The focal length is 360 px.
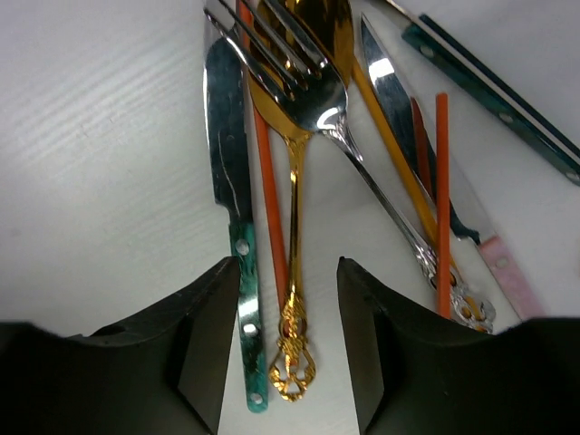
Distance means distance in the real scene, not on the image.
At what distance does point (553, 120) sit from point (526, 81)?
2.3 centimetres

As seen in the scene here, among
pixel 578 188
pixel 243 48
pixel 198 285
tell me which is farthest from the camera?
pixel 578 188

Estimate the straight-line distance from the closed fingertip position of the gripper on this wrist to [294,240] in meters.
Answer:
0.027

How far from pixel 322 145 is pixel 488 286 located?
0.383 ft

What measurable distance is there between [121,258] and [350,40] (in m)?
0.147

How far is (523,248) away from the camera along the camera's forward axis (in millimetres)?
180

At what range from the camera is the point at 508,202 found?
0.566 ft

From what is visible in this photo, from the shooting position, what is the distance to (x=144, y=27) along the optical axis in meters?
0.147

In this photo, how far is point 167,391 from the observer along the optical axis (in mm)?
66

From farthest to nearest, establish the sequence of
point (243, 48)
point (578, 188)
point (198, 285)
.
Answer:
point (578, 188)
point (243, 48)
point (198, 285)

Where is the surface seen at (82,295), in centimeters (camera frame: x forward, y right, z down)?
(18.5, -10.7, 4.2)

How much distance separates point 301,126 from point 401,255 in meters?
0.082

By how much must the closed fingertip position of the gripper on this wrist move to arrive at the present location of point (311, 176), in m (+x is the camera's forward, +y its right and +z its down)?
(0.018, 0.011, -0.039)

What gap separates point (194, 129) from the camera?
0.524 ft

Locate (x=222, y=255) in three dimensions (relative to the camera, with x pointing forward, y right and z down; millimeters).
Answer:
(179, -32, 19)

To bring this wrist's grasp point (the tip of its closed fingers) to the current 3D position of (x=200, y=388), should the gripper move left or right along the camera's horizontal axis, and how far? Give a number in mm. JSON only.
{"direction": "left", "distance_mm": 22}

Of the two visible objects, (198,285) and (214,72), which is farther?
(214,72)

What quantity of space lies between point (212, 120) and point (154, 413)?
0.121 metres

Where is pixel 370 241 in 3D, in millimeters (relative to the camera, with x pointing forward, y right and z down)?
(178, 41, 13)

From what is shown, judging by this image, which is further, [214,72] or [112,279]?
[112,279]

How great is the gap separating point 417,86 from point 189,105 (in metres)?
0.100

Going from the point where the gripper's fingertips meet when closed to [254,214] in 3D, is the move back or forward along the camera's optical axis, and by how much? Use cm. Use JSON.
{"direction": "forward", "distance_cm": 2.3}

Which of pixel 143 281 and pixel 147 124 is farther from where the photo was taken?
pixel 143 281

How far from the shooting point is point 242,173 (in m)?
0.162

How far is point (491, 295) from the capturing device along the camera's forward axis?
18.9 centimetres

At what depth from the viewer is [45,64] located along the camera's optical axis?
0.151 meters

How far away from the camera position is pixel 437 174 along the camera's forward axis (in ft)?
0.515
